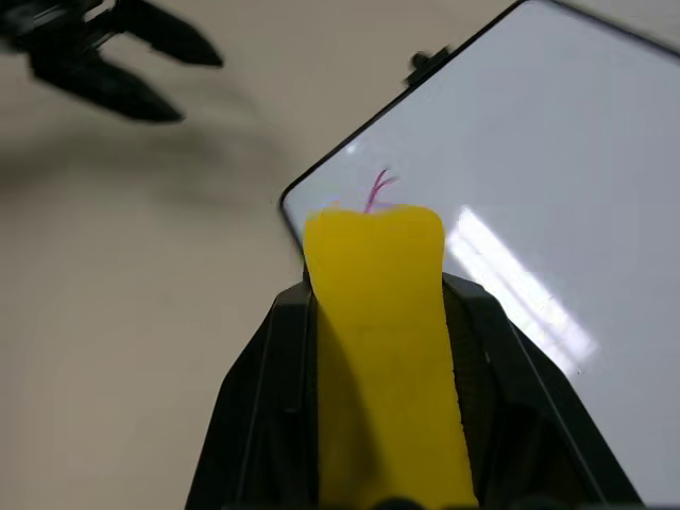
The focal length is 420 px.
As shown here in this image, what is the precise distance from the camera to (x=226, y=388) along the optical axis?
0.065m

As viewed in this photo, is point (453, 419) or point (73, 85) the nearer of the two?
point (453, 419)

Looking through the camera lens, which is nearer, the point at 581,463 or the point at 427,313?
the point at 581,463

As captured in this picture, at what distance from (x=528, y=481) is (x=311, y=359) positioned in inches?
1.49

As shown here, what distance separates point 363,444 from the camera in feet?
0.252

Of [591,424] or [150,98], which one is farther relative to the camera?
[150,98]

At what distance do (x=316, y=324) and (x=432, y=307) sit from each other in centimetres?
2.4

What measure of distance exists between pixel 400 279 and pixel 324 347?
0.069 feet

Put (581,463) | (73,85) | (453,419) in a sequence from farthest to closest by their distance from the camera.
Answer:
(73,85) → (453,419) → (581,463)

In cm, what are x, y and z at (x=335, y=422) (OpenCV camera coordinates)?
(0.0, 3.1, 7.8)

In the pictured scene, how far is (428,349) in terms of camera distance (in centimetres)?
8.3

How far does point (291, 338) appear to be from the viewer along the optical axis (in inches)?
2.87

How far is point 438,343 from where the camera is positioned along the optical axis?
0.274 feet

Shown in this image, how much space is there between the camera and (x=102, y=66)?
0.221m

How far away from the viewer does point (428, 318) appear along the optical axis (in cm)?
8.5

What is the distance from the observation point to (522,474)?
6.3 centimetres

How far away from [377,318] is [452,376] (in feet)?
0.060

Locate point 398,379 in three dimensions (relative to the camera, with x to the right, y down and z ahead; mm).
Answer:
(12, 24, 81)

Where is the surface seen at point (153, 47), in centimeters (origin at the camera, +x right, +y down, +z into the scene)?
(-11.1, -12.7, 25.5)

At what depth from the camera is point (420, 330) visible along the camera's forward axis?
84 mm

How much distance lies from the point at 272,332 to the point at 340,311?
1.6cm

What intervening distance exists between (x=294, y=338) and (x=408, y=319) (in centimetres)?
2.5

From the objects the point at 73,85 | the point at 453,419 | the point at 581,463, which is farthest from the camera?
the point at 73,85
